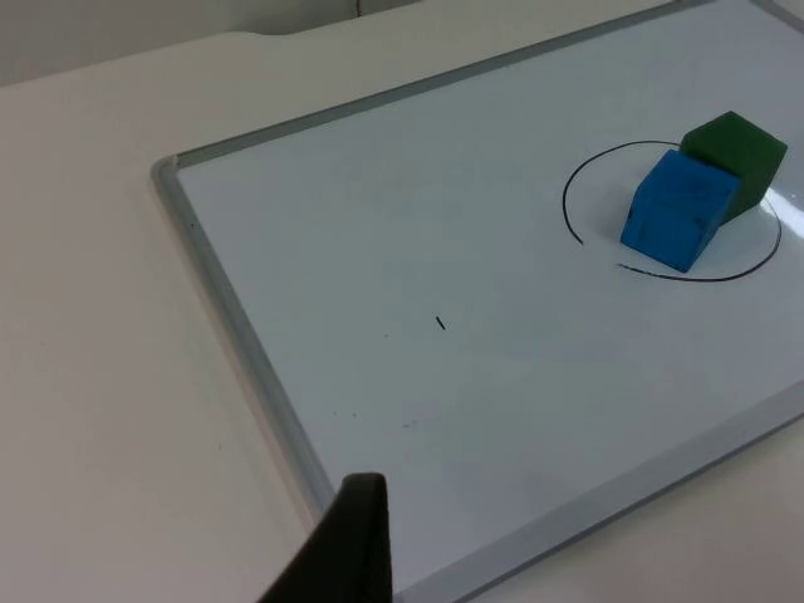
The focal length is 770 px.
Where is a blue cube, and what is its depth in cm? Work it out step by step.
Pixel: (682, 201)
Endpoints: (653, 258), (700, 164)
Size in pixels = √((700 − 653)² + (258 − 164)²) = 105 px
True size ≈ 6.6 cm
Distance from the camera = focal length × true size / size in pixels = 770 × 6.6 / 105 = 48.4 cm
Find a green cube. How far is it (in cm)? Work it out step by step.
Pixel: (726, 143)
Endpoints: (716, 118), (762, 197)
Size in pixels = √((762 − 716)² + (197 − 118)²) = 91 px
True size ≈ 6.4 cm
Distance from the camera = focal length × true size / size in pixels = 770 × 6.4 / 91 = 54.2 cm
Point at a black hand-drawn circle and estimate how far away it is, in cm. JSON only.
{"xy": [637, 270], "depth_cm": 51.3}
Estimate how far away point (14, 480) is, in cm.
42.0
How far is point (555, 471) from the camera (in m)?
0.420
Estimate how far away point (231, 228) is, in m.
0.545
